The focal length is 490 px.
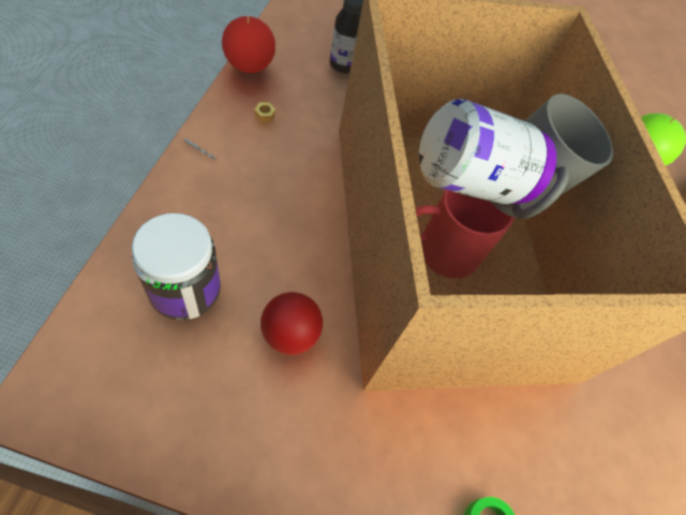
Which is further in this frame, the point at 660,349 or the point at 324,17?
the point at 324,17

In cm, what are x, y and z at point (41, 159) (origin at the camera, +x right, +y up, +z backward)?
(-85.3, 27.7, -139.6)

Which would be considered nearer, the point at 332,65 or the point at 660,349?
the point at 660,349

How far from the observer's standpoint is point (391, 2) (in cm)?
54.3

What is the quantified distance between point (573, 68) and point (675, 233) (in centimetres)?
24.8

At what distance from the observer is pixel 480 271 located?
2.072 ft

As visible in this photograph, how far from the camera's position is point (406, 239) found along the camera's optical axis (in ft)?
1.24

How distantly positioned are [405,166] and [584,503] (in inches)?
15.64

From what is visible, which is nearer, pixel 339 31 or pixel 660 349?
pixel 660 349

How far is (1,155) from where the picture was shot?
4.540 ft

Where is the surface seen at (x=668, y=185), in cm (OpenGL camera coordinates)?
(29.4, 6.5, -44.7)

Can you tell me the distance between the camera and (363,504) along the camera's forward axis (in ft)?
1.57

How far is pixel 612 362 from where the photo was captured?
0.51m

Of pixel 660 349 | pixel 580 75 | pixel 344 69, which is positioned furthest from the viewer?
pixel 344 69

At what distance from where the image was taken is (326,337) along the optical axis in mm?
560

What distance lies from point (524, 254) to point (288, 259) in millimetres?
312

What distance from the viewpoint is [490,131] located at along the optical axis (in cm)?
41.1

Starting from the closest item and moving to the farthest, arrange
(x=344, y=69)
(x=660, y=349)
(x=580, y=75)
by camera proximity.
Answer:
1. (x=580, y=75)
2. (x=660, y=349)
3. (x=344, y=69)

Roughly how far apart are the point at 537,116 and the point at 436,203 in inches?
8.33

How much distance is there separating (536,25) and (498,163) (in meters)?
0.27

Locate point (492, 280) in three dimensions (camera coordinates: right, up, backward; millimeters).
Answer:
(190, -29, -628)

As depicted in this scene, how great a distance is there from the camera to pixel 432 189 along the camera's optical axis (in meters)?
0.69

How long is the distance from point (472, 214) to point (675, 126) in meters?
0.36
